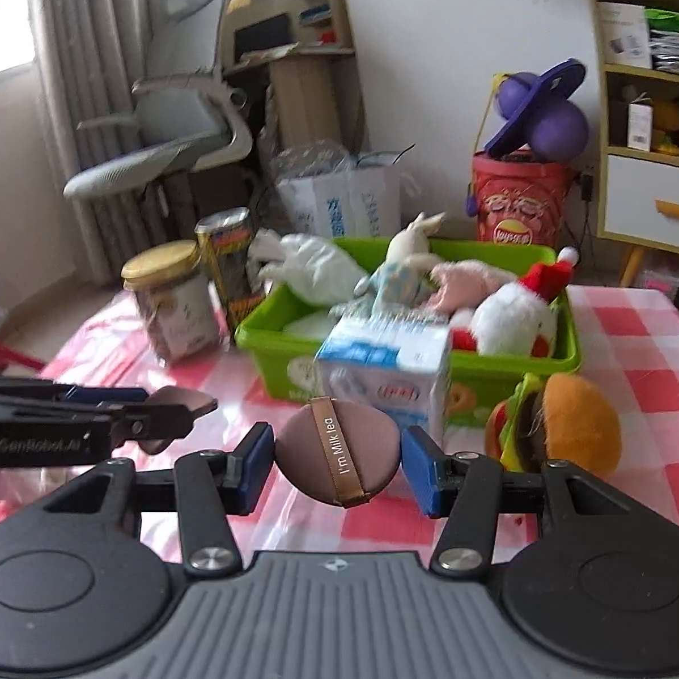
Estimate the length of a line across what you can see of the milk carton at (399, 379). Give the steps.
True size ≈ 6.5 cm
Opposite edges: (317, 369), (448, 385)
Size in the image = √((448 − 317)² + (385 − 369)²) = 132 px
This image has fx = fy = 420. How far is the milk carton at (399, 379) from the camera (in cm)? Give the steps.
Depth = focal length × true size ÷ size in the image = 420 × 6.5 ÷ 132 = 20.7 cm
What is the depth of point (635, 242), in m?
0.771
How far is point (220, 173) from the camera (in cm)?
171.7
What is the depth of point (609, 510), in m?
0.067
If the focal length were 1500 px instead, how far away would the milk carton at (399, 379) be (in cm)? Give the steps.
Depth = focal length × true size ÷ size in the image = 1500 × 6.5 ÷ 132 = 73.9 cm
